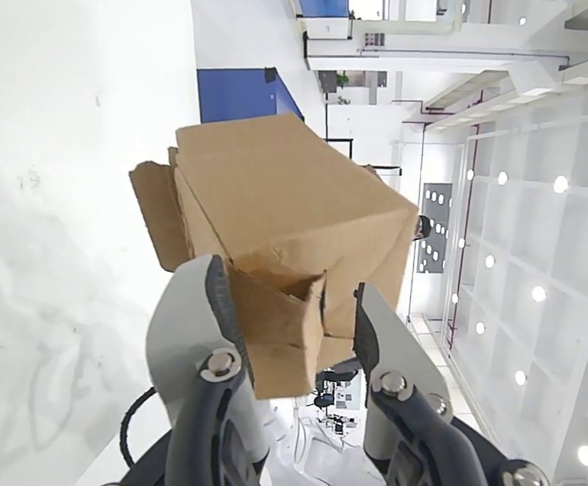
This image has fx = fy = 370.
Looking at the spot at x=570, y=472 and the carton at x=292, y=201, what sits nearer the lens is the carton at x=292, y=201.
The spot at x=495, y=253 sits deeper in the scene than the spot at x=111, y=16, by 560.2 centimetres.
From the viewpoint of this photo, the spot at x=137, y=95 is 49.9 centimetres away.
From where the picture was taken, the spot at x=272, y=215 is about 14.3 centimetres away.
Looking at the spot at x=560, y=111 and the spot at x=213, y=396, the one further back is the spot at x=560, y=111.
